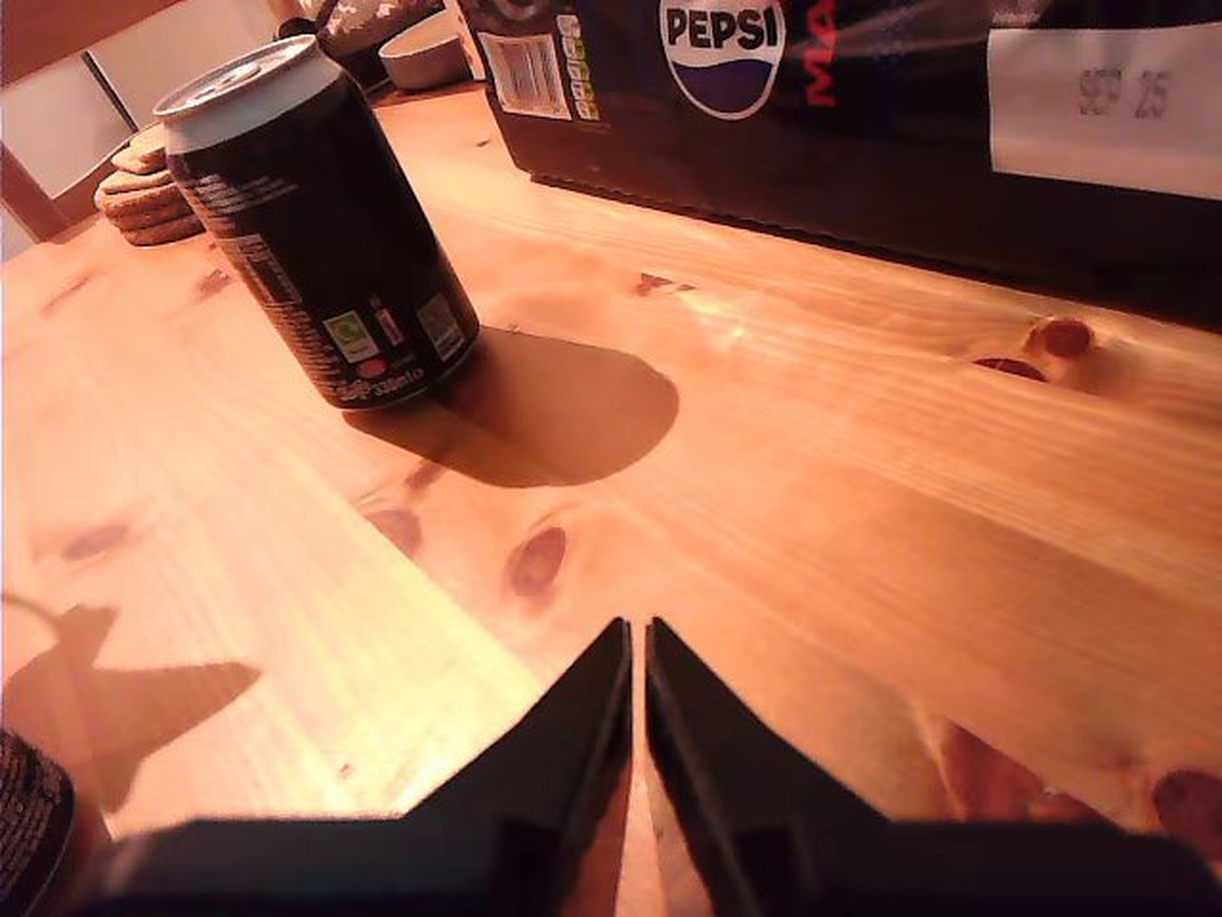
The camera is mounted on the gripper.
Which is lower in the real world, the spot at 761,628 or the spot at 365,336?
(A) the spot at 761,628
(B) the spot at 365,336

A

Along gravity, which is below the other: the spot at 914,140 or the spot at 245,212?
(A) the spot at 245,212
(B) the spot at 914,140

B

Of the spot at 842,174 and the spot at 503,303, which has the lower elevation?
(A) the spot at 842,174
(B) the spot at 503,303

B

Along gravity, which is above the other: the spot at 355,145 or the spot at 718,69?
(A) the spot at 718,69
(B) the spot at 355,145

B

